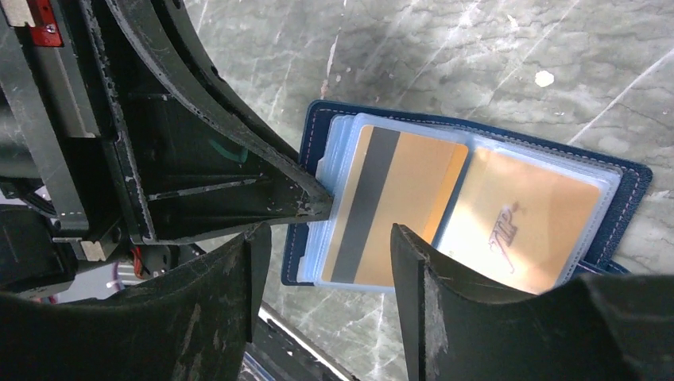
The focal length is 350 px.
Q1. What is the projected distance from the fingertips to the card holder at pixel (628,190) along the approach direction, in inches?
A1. 0.3 in

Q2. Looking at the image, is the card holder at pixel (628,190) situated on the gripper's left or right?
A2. Right

